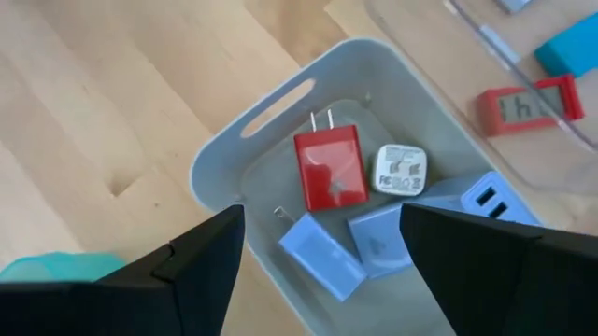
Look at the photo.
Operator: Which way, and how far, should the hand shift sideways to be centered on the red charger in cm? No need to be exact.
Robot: Should be 1 centimeter right.
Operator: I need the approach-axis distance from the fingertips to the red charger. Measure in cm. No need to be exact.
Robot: It's 10 centimeters.
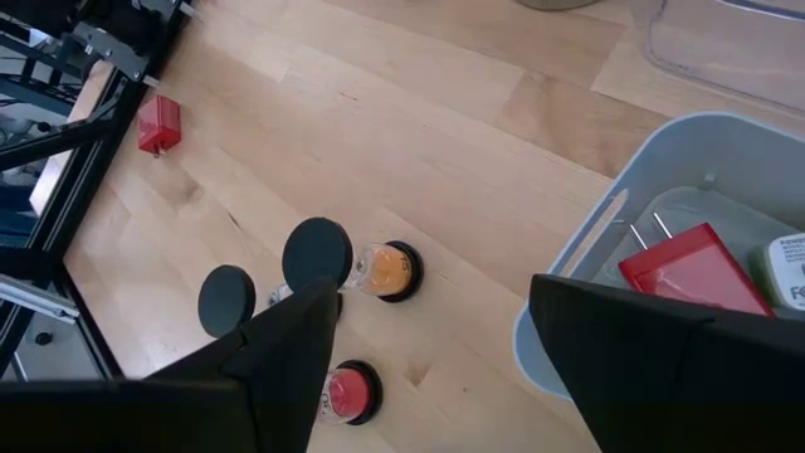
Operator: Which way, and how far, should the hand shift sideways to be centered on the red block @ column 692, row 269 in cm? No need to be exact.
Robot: Should be 13 centimeters right.
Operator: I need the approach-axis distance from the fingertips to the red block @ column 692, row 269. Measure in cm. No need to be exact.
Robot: It's 8 centimeters.
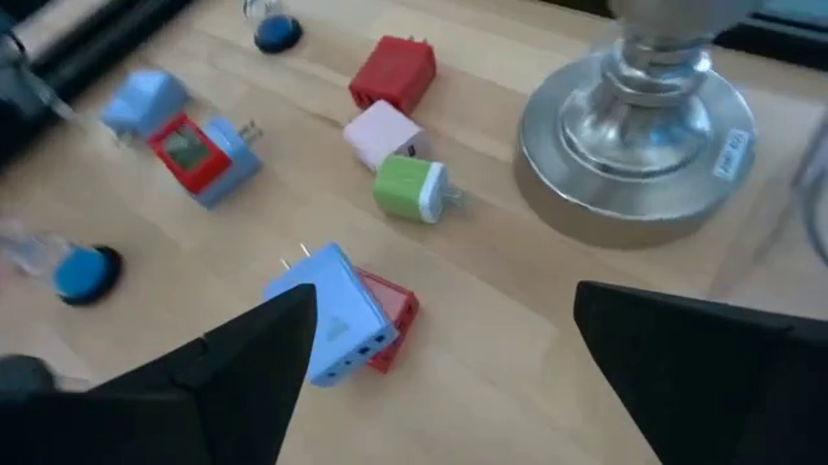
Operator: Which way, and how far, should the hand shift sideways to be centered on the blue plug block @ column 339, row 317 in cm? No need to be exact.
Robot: Should be 5 centimeters left.
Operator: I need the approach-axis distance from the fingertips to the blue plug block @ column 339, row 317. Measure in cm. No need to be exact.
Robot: It's 7 centimeters.
